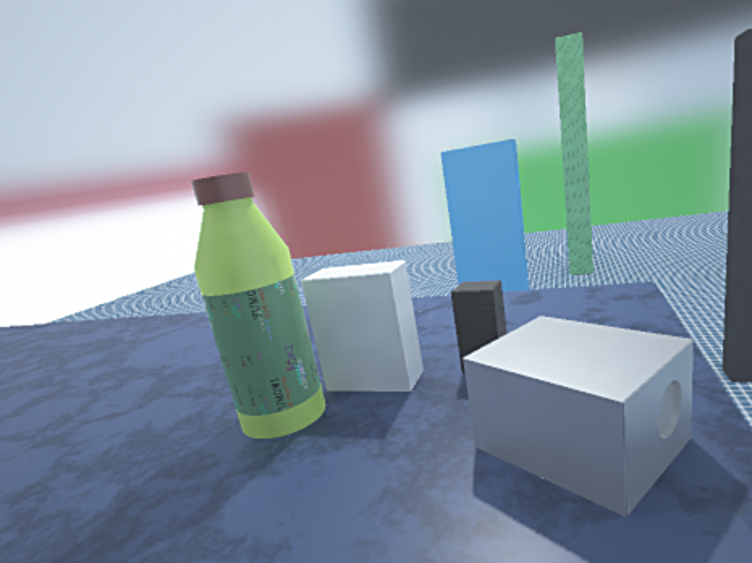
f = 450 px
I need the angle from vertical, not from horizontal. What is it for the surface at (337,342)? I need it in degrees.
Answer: Approx. 0 deg.
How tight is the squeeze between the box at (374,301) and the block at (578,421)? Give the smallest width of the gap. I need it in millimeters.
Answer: Approx. 71 millimetres.
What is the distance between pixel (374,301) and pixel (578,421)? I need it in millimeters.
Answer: Approx. 140 millimetres.
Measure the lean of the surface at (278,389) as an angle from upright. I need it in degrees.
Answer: Approx. 0 deg.
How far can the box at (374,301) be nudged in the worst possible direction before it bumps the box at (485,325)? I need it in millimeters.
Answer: Approx. 28 millimetres.
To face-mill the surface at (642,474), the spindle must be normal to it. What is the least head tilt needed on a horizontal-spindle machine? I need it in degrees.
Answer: Approx. 0 deg.
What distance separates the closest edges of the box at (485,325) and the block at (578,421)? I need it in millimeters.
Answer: Approx. 36 millimetres.
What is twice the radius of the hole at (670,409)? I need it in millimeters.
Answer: Approx. 23 millimetres.
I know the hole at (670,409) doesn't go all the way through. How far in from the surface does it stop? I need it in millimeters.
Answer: Approx. 3 millimetres.
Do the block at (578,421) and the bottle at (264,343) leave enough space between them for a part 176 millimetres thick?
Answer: Nope.
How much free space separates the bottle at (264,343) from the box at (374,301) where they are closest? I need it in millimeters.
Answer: Approx. 7 millimetres.
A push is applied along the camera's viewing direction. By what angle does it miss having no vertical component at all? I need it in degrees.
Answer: Approx. 13 deg.
